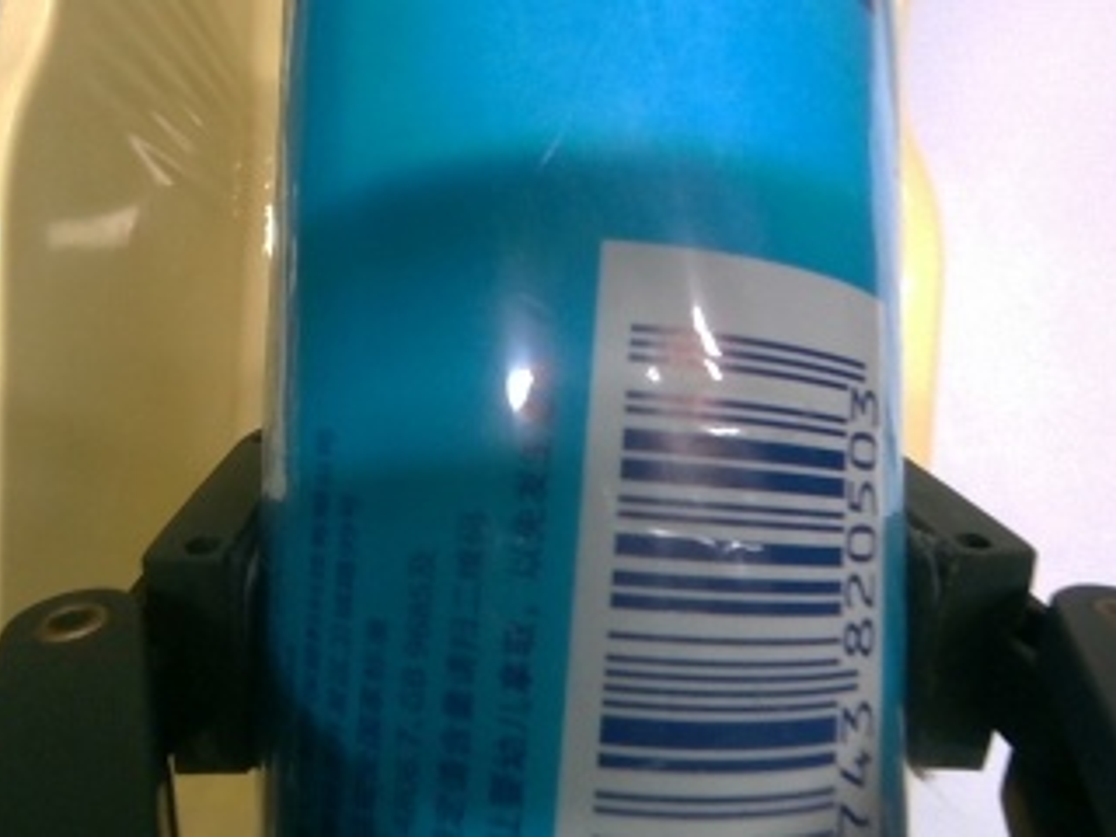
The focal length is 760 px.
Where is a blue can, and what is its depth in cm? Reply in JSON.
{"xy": [577, 434], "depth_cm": 5.7}
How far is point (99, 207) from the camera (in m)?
0.154
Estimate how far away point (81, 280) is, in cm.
14.8
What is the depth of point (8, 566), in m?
0.124
